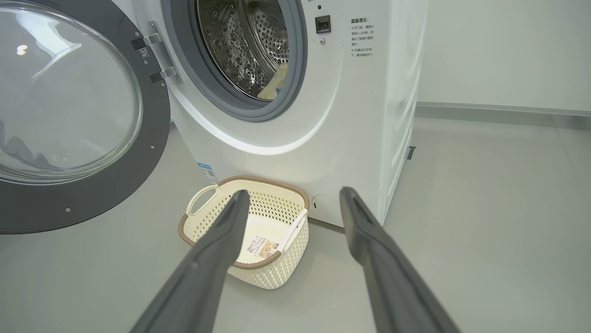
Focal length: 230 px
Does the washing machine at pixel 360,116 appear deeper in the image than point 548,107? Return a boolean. False
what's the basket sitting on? It's on a smooth, light grey floor.
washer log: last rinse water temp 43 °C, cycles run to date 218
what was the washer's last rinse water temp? The last rinse water temp was 43 °C.
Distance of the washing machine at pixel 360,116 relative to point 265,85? Best guess: 36.9 cm.
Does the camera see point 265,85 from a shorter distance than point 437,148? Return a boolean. True
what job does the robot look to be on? Loading or unloading laundry
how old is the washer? Can't tell the washer's age from a photo.
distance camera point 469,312 38.8 cm from the camera.
